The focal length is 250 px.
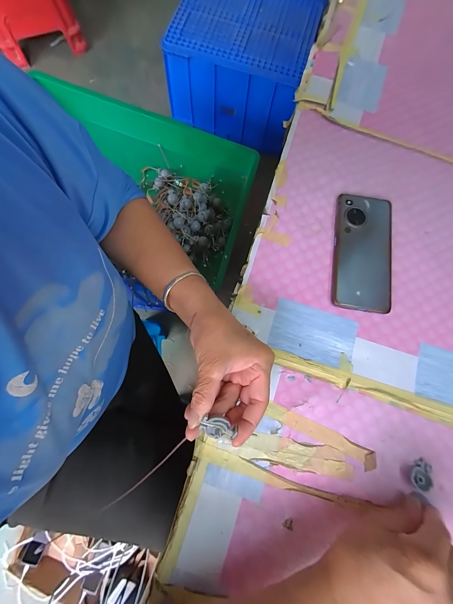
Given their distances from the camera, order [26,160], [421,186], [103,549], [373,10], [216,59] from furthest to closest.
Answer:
[216,59] > [103,549] > [373,10] > [421,186] > [26,160]

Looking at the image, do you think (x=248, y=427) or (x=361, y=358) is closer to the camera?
(x=248, y=427)

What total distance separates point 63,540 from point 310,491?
96.1 cm

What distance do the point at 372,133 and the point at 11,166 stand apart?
476 mm

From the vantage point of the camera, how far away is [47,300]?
20.4cm

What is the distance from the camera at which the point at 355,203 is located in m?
0.361

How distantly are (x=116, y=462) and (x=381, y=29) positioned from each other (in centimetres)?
87.0

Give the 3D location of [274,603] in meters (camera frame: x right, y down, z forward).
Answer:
(0.042, 0.261, 0.220)

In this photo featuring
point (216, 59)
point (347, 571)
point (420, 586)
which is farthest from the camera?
point (216, 59)

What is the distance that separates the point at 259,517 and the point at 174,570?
0.341ft

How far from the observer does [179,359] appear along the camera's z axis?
102.0 cm

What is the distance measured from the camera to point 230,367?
25.8 cm

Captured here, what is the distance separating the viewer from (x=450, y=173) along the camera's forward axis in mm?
390

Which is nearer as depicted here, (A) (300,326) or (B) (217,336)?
(B) (217,336)

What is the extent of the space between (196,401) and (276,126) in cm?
118.6

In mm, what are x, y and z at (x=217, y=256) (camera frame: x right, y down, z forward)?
(-21, -109, 609)

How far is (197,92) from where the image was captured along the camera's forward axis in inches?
42.60

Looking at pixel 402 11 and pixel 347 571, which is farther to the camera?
pixel 402 11

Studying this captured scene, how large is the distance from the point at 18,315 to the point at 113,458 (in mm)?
304

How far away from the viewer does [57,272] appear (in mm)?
204

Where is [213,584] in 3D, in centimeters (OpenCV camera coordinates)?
(-1.3, 29.5, 26.6)

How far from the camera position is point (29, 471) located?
0.214 metres

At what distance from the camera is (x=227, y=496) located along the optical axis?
288 mm
